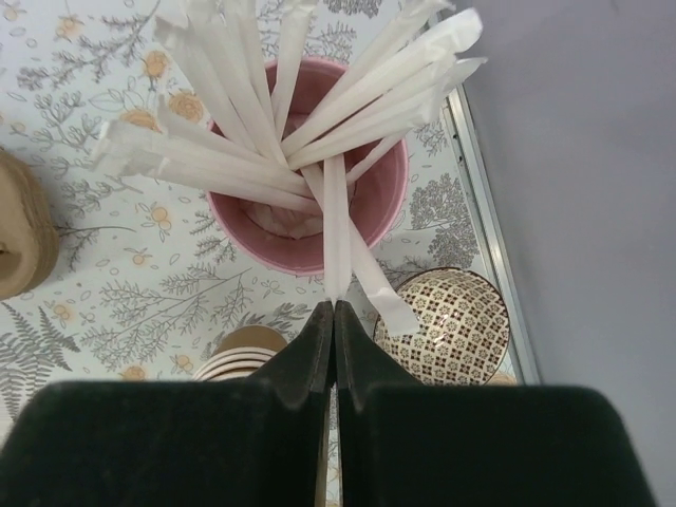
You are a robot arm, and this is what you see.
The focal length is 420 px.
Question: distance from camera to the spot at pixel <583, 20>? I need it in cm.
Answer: Close to 24.6 cm.

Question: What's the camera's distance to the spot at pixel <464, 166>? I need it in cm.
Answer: The spot at pixel <464, 166> sits about 38.8 cm away.

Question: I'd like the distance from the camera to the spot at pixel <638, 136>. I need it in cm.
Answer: It's roughly 24.2 cm from the lens.

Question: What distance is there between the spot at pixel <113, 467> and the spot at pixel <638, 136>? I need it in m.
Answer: It comes to 0.299 m.

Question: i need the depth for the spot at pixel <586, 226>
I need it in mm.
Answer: 311 mm.

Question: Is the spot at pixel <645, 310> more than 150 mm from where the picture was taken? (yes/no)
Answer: Yes.

